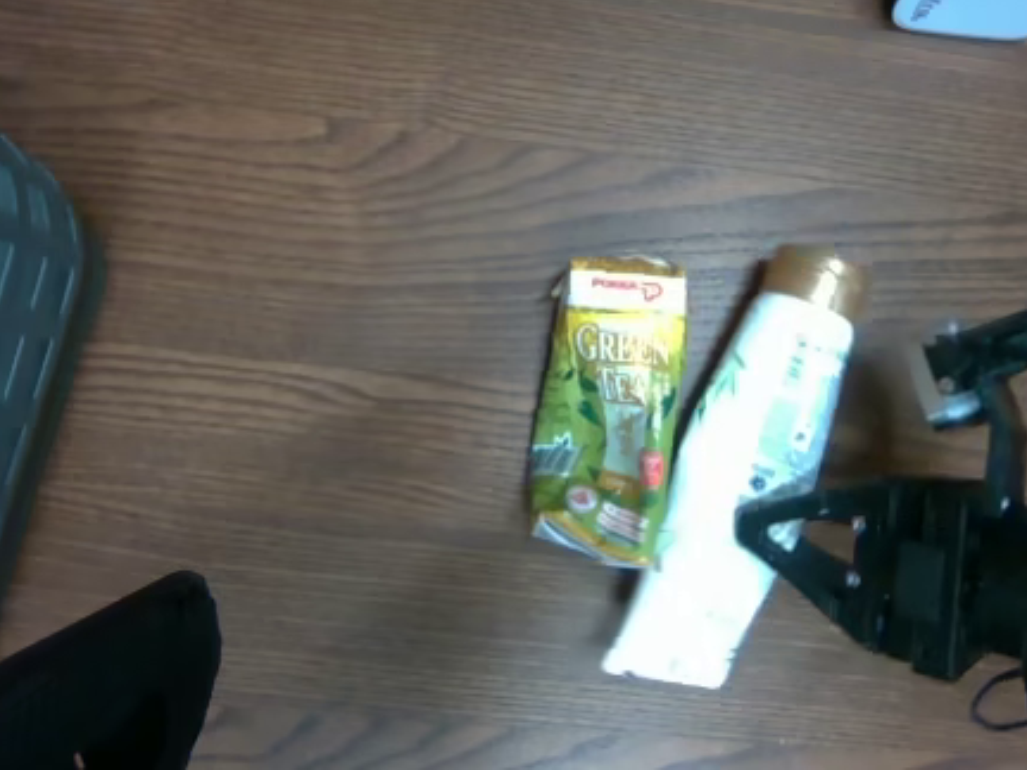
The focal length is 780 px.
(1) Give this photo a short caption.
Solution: Robot gripper reaching over items on a wooden table
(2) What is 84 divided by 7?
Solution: 84 divided by 7 is 12.
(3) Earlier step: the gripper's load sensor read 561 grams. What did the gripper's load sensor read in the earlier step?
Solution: The load sensor read 561 grams.
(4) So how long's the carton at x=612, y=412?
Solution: 132 mm.
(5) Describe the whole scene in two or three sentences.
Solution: A green and yellow Pokka green tea carton and a white tube with a gold-brown cap lie side by side on a brown wood-grain surface. A black gripper reaches in from the right with its jaw over the tube. Part of a grey slotted container shows at the left edge, with a black shape in the lower left corner and a white object in the top right.
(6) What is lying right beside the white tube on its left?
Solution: A green tea drink carton is lying right next to the tube.
